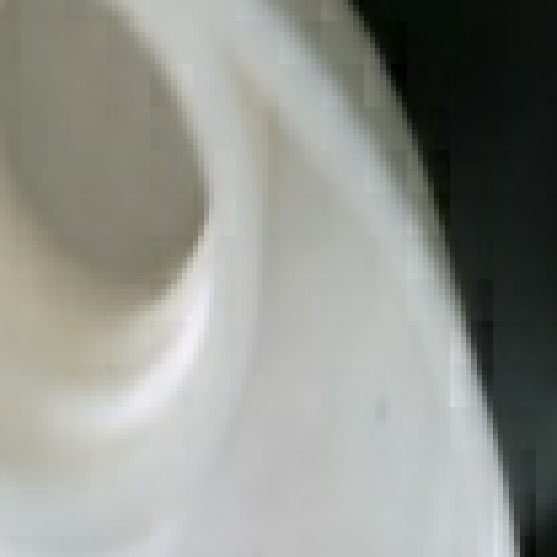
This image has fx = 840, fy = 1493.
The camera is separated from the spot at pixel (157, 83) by 9.7 cm.
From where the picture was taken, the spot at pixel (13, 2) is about 9.6 cm away.
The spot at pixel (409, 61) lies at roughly 9.5 cm from the camera.
